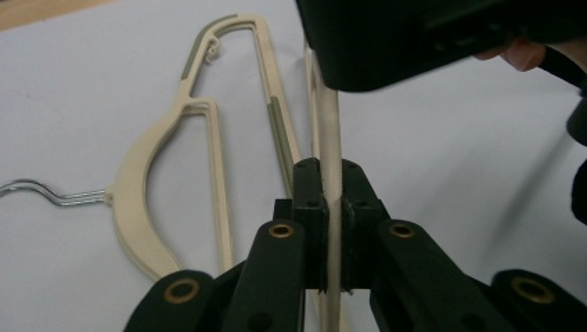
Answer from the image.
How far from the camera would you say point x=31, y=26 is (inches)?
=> Maybe 11.4 inches.
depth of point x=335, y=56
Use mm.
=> Maybe 62 millimeters.
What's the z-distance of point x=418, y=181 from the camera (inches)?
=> 9.4 inches.
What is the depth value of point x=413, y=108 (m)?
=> Approximately 0.287 meters.
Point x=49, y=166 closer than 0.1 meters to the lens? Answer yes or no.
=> No.
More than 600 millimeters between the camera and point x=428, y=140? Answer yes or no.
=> No.
